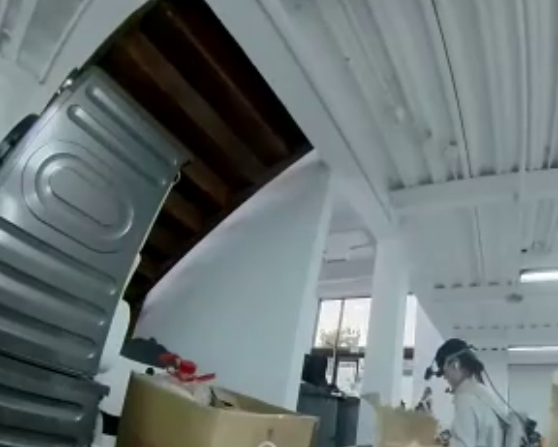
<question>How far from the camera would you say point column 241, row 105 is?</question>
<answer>~1.79 meters.</answer>
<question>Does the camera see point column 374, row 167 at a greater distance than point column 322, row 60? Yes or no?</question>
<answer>Yes.</answer>
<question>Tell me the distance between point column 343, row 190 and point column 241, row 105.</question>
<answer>~0.86 meters.</answer>
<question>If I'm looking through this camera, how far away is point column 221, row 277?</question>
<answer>~2.03 meters.</answer>
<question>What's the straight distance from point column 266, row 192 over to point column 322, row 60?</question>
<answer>~0.98 meters.</answer>
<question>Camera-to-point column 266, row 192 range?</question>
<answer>~2.24 meters.</answer>
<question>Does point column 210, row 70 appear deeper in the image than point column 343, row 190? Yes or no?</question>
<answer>No.</answer>
